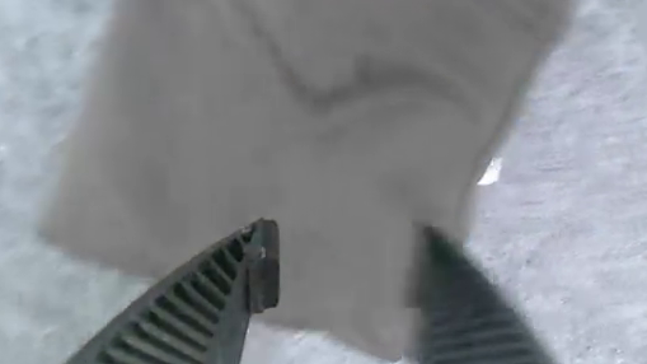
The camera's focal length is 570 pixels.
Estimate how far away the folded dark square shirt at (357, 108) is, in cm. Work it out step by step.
Physical span ~ 18.8 cm
Edge pixels: (109, 22), (492, 155)
Span in pixels = sqrt((492 - 109)**2 + (155 - 22)**2) = 405 px
Depth = focal length * physical span / span in pixels = 570 * 18.8 / 405 = 26.5 cm
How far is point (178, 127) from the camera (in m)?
0.25
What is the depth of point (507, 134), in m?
0.29
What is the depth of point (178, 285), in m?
0.11
